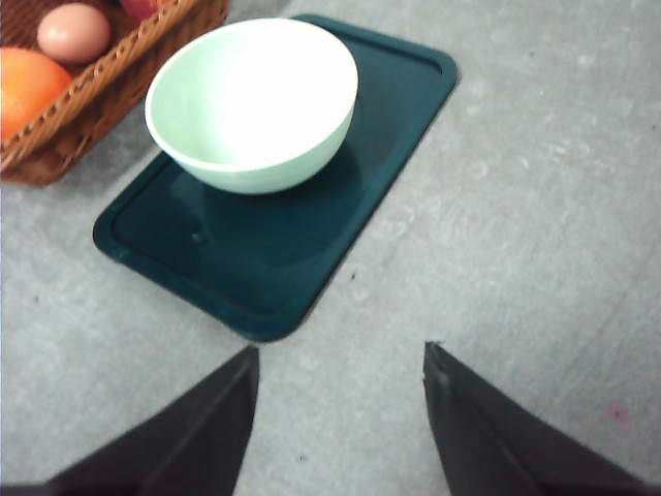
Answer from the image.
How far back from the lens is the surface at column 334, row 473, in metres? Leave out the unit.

0.238

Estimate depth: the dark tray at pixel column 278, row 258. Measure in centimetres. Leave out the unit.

29.8

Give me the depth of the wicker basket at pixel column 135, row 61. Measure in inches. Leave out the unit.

13.7

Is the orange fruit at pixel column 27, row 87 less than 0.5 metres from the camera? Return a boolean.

True

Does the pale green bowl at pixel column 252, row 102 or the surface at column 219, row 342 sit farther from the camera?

pale green bowl at pixel column 252, row 102

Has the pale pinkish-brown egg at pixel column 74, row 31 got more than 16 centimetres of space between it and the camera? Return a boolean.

True

